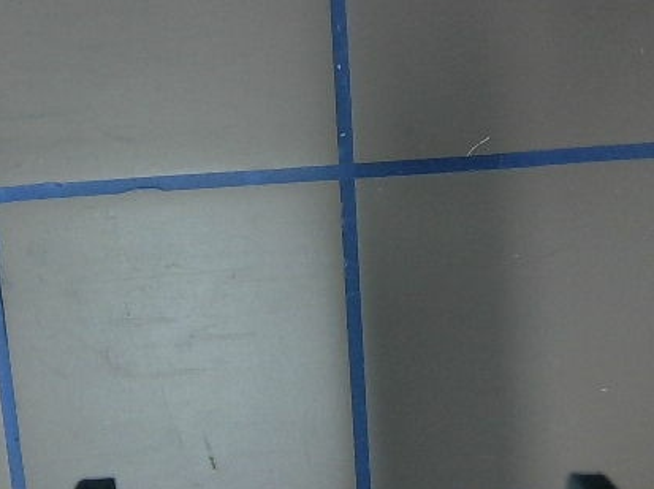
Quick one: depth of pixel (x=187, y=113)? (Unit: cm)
46.9 cm
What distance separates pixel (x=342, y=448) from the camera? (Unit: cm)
50.6 cm
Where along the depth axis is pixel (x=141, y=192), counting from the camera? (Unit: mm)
476 mm
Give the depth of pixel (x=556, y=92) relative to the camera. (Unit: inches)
18.5 in
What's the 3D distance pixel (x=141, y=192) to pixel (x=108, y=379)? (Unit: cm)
13.1 cm
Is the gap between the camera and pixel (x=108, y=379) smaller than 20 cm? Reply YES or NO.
NO
